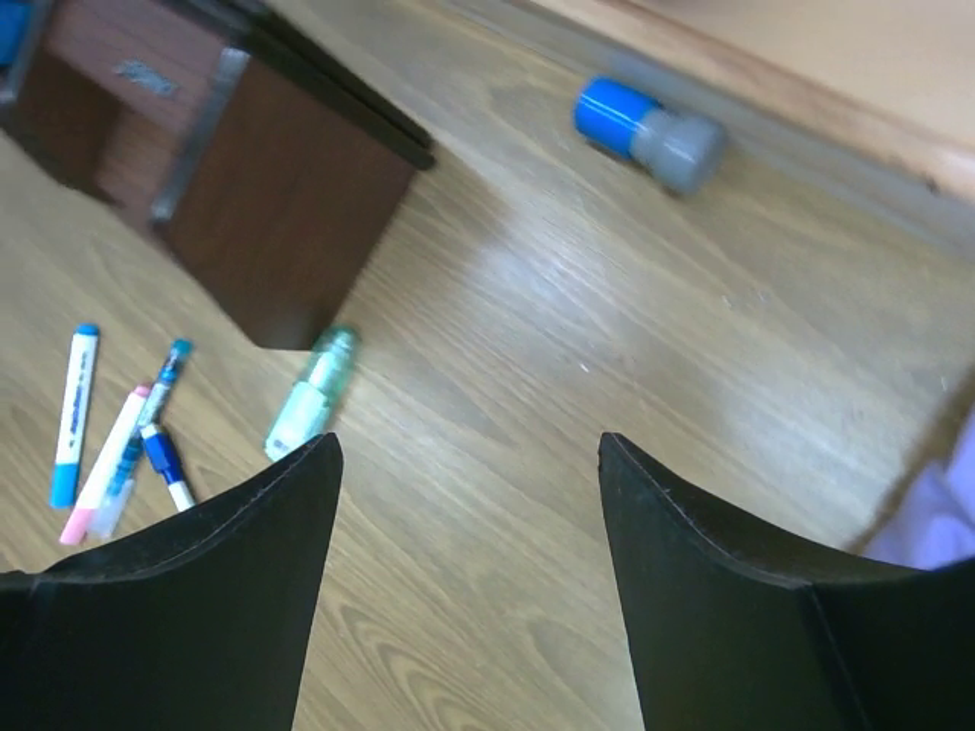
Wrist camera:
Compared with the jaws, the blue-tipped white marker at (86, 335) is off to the left.
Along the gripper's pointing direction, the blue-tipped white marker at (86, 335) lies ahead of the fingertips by 0.192 m.
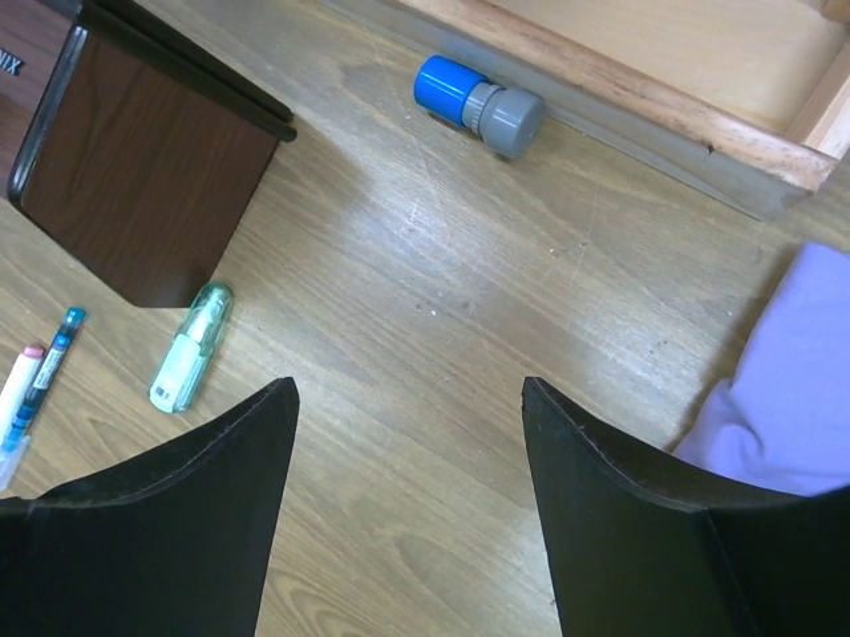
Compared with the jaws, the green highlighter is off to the left.
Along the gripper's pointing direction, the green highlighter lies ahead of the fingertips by 0.100 m.
